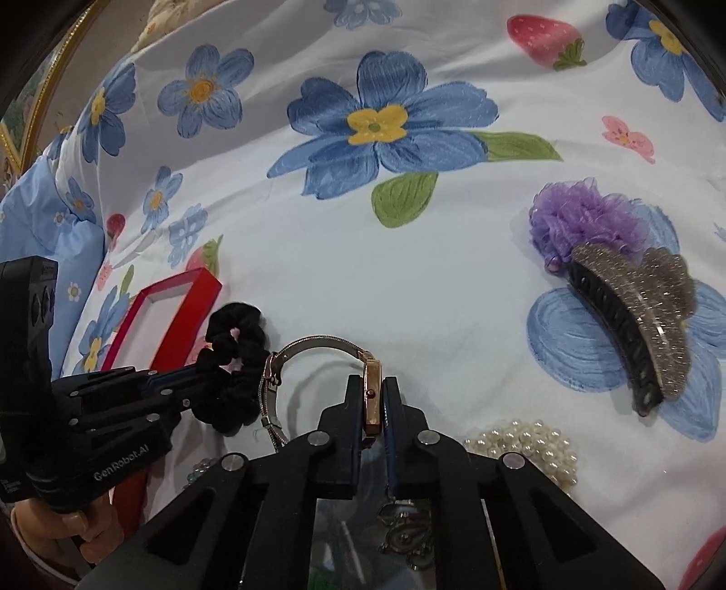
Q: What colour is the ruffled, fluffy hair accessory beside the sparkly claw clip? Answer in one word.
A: Purple
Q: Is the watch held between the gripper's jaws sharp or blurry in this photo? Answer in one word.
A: Sharp
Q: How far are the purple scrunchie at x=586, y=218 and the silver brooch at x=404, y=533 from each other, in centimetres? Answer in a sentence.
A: It comes to 18.5 cm.
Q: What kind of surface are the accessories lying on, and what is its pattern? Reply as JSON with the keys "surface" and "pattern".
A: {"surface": "white fabric", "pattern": "flowers and strawberries"}
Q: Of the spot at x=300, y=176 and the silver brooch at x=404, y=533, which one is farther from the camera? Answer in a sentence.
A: The spot at x=300, y=176 is further.
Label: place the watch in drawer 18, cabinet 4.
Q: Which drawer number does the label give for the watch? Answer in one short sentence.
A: The label says the watch goes in drawer 18.
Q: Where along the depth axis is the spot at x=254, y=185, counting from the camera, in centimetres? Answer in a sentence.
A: The camera is 30.9 cm from the spot at x=254, y=185.
